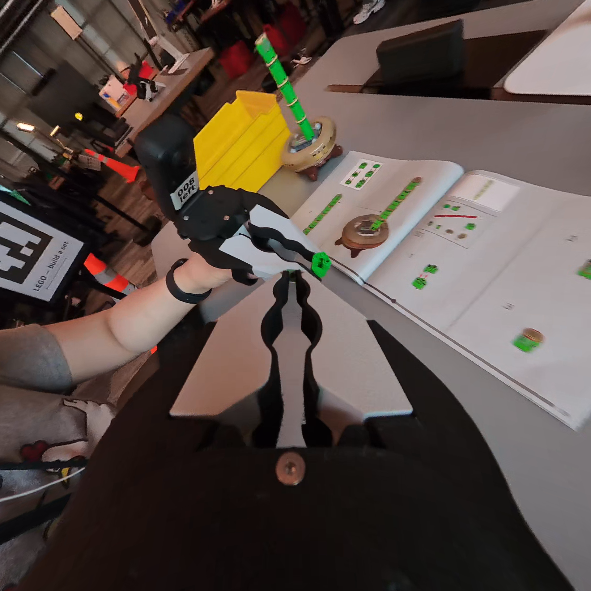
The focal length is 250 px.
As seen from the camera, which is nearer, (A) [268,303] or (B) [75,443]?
(A) [268,303]

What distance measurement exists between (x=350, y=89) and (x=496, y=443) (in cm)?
62.4

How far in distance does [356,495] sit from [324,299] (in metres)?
0.071

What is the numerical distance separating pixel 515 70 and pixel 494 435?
1.393 feet

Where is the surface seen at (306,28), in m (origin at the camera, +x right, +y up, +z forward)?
(0.129, 3.239, 3.015)

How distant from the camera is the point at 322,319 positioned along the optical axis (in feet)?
0.318

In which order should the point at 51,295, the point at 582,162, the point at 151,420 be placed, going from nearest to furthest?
the point at 151,420 → the point at 582,162 → the point at 51,295

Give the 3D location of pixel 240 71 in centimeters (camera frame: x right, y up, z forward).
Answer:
(-84.6, 341.8, 379.1)

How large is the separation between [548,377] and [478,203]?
174mm

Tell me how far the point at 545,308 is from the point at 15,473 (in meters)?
0.525

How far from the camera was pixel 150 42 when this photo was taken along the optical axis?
1557mm

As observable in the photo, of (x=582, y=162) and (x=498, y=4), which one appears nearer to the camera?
(x=582, y=162)

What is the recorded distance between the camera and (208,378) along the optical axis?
73mm

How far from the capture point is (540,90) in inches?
11.05

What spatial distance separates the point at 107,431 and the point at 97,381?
2475 millimetres

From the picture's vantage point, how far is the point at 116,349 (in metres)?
0.406

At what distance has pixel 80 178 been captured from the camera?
4.548m

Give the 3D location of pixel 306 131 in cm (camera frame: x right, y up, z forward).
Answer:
(1.8, 25.7, 39.0)

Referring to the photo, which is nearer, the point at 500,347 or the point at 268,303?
the point at 268,303

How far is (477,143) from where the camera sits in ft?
0.977

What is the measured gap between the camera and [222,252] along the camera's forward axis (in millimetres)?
241

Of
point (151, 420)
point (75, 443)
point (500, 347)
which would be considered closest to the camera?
point (151, 420)

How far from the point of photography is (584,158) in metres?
0.231
